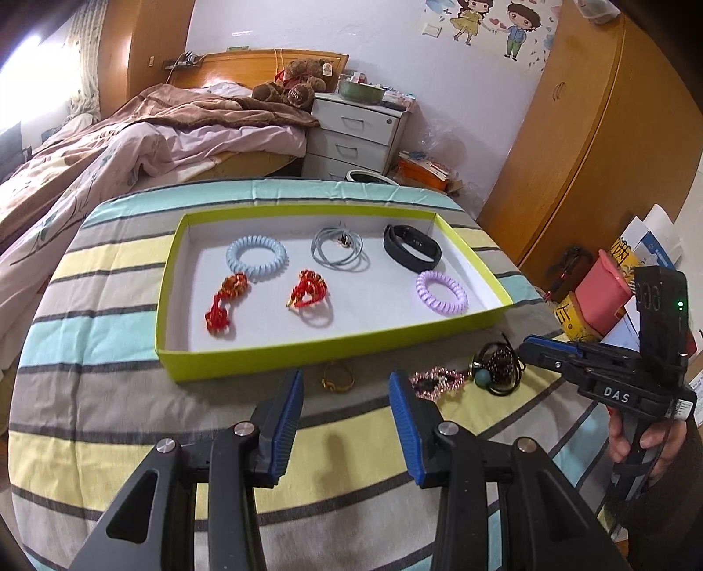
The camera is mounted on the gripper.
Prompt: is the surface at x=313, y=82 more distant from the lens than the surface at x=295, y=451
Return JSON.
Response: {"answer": true}

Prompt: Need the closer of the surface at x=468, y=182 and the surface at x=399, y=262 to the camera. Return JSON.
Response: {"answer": "surface at x=399, y=262"}

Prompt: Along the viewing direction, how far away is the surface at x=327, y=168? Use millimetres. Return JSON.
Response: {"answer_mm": 1160}

